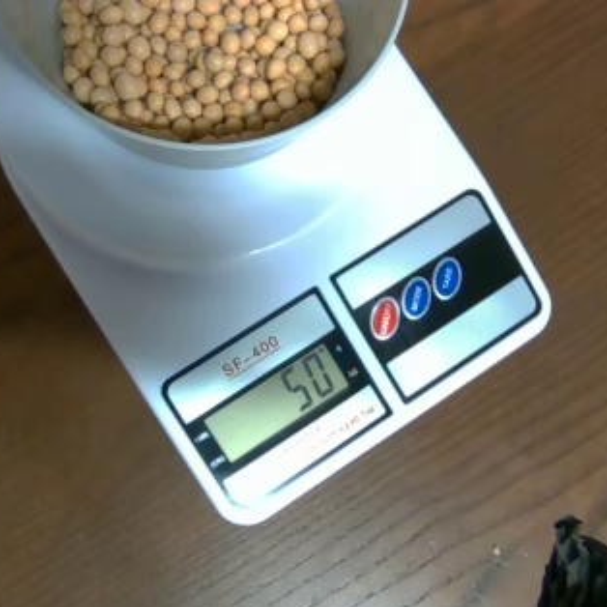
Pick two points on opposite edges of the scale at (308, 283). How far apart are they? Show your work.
Actual span ≈ 15.0 cm
Edge pixels: (84, 297), (420, 83)
Apparent span = √((420 - 84)² + (297 - 83)²) = 398 px
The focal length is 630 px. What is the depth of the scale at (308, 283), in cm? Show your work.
Distance = focal length × actual span / apparent span = 630 × 15.0 / 398 = 23.7 cm
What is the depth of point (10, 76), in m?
0.203
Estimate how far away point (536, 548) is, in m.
0.246
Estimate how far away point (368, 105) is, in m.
0.227
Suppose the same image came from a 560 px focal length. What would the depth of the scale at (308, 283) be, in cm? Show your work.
Distance = focal length × actual span / apparent span = 560 × 15.0 / 398 = 21.1 cm
